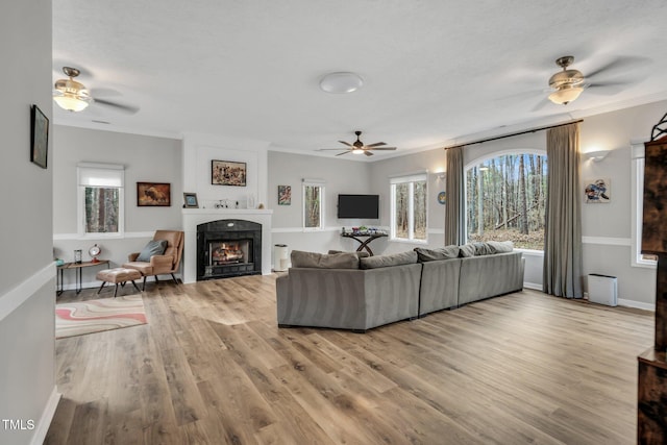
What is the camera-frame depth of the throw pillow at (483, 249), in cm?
478.1
